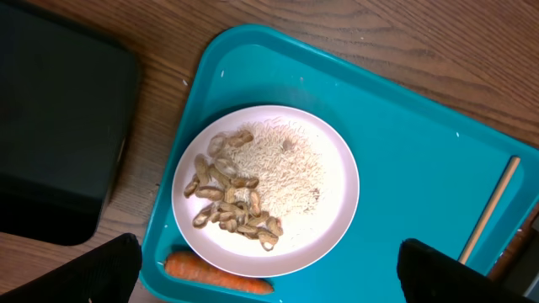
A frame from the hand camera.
The thin wooden chopstick, left of the hand or right of it?
Answer: right
How far ahead, along the approach direction, is the thin wooden chopstick from the gripper fingers (mm)? Digits only.
Answer: 206
To center the white bowl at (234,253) on the gripper's axis, what sideways and vertical motion is required (mm)?
Answer: left: 38, down: 158
Along the tool's pointing axis, how far past the tip is the white bowl (mm)? Digits only.
Answer: 147
